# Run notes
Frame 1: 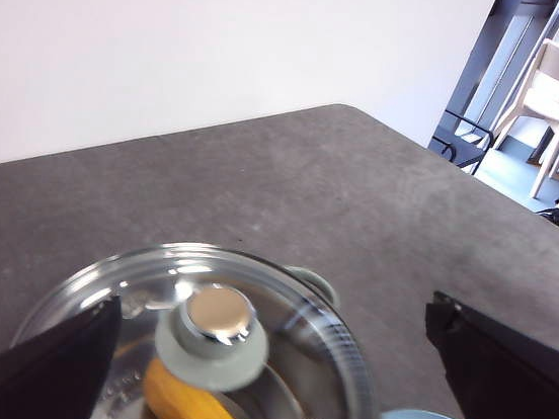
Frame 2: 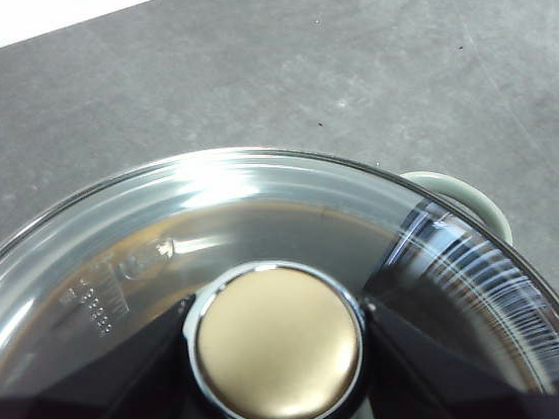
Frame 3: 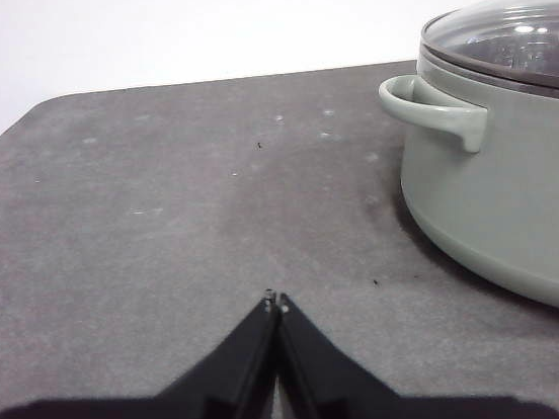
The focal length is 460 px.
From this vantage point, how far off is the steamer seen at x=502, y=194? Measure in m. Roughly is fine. 0.25 m
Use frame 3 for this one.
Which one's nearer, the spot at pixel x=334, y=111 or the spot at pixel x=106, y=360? the spot at pixel x=106, y=360
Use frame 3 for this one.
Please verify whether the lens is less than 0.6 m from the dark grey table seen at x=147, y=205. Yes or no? yes
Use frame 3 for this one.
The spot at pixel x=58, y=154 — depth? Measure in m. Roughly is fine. 0.54 m
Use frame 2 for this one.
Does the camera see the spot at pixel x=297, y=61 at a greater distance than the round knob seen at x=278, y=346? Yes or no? yes
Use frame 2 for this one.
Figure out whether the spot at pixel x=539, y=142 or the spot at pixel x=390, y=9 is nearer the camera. the spot at pixel x=539, y=142
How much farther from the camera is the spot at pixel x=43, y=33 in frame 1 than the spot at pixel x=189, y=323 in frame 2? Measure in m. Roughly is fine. 0.48 m
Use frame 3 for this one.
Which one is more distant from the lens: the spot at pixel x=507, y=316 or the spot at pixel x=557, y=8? the spot at pixel x=557, y=8
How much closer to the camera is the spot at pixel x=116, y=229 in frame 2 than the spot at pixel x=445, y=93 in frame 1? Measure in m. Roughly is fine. 1.37 m
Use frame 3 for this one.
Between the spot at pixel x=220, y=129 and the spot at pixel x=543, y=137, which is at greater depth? the spot at pixel x=220, y=129
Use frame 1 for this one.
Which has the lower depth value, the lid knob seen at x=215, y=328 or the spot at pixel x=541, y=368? the spot at pixel x=541, y=368
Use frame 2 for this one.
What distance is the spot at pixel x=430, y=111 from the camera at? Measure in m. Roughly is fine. 0.47 m
